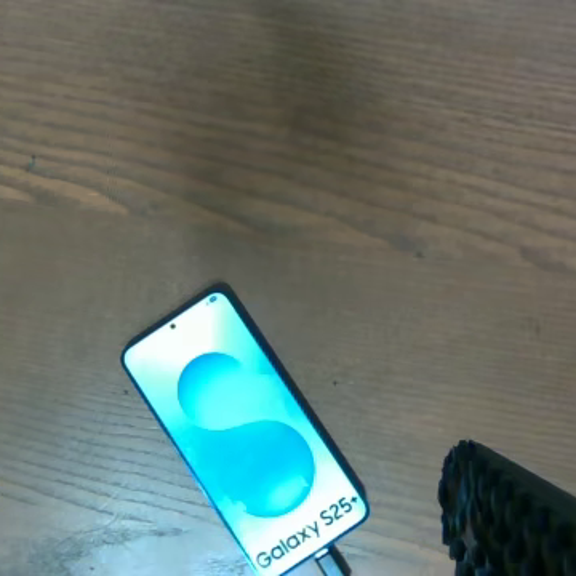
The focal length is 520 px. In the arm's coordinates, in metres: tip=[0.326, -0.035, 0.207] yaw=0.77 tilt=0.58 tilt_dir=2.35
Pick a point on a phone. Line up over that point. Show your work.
Phone: pixel (266, 463)
Where the gripper would land: (210, 393)
Error right in the picture ≈ 0.032 m
Error up in the picture ≈ -0.038 m
Picture right, in the arm's axes = (cos(yaw), sin(yaw)) = (cos(0.77), sin(0.77)) = (0.718, 0.696)
Picture up, in the arm's axes = (-sin(yaw), cos(yaw)) = (-0.696, 0.718)
Move = error right × picture right + error up × picture up = 0.032 × (0.718, 0.696) + (-0.038) × (-0.696, 0.718) = (0.049, -0.005) m
Target = tip + move = (0.326, -0.035) + (0.049, -0.005) = (0.375, -0.040) m
Distance to move = √(0.049² + (-0.005)²) = 0.049 m
Lined up already (within 0.02 m)? 0.049 ≥ 0.02, so no
